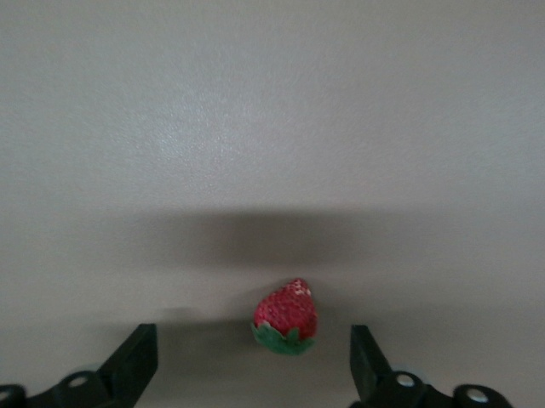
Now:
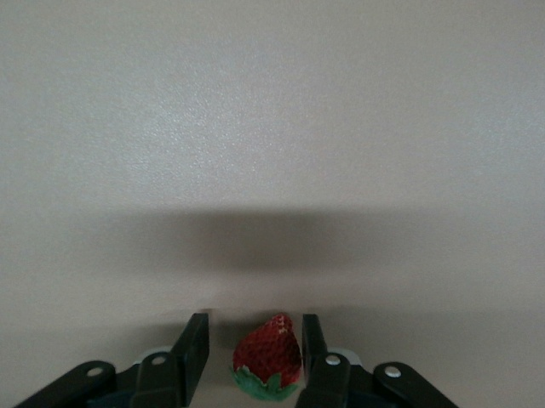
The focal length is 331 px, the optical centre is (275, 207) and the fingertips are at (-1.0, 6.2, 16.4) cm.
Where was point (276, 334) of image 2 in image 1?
[293, 295]
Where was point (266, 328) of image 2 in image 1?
[284, 290]
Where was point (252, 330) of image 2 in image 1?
[271, 293]
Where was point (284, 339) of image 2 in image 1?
[301, 299]
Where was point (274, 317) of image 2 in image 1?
[291, 281]
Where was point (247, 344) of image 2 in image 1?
[267, 305]
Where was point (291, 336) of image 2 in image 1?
[307, 297]
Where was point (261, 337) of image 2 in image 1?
[279, 297]
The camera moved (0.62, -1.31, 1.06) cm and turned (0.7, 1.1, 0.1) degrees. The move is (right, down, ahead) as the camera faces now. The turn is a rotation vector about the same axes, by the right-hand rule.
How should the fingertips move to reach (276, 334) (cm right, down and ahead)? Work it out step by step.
Same point in image 1: (293, 295)
Lens distortion: small
With the camera's turn undone = (293, 295) rotated by (-0.7, -1.1, -0.1) degrees = (287, 299)
Disparity in y = 299 - 334 = -35 px
Pixels from centre = 299 - 207 = 92 px
Depth = (focal length × move down - pixels from centre × move ahead) / disparity = (331 × (-1.31) - 92 × 1.06) / (-35) = (-433.61 - 97.52) / (-35) = -531.13 / (-35) = 15.2 cm
Right of the camera = (x - centre x) × depth / focal length = (276 - 275) × 15.2 / 331 = 0.0 cm
Down from the camera = (y - centre y) × depth / focal length = (334 - 207) × 15.2 / 331 = 5.8 cm
Offset = (right, down, depth) - fingertips = (0.0, 5.8, 15.2) - (-1.0, 6.2, 16.4) = (1.0, -0.4, -1.2) cm
Would closing now pinch that exact spot? yes
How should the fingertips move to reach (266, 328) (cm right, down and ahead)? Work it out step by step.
Same point in image 1: (284, 290)
Lens distortion: small
With the camera's turn undone = (284, 290) rotated by (-0.7, -1.1, -0.1) degrees = (278, 294)
Disparity in y = 294 - 328 = -34 px
Pixels from centre = 294 - 207 = 87 px
Depth = (focal length × move down - pixels from centre × move ahead) / disparity = (331 × (-1.31) - 87 × 1.06) / (-34) = (-433.61 - 92.22) / (-34) = -525.83 / (-34) = 15.5 cm
Right of the camera = (x - centre x) × depth / focal length = (266 - 275) × 15.5 / 331 = -0.4 cm
Down from the camera = (y - centre y) × depth / focal length = (328 - 207) × 15.5 / 331 = 5.7 cm
Offset = (right, down, depth) - fingertips = (-0.4, 5.7, 15.5) - (-1.0, 6.2, 16.4) = (0.6, -0.5, -0.9) cm
Would closing now pinch that exact spot? yes
